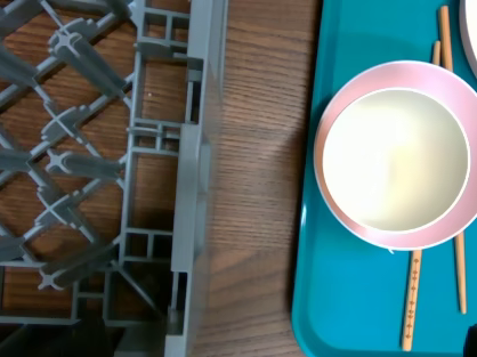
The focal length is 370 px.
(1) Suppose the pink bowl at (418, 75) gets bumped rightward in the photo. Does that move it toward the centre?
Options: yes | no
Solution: no
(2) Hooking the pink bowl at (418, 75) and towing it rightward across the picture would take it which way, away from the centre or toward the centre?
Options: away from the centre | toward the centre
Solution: away from the centre
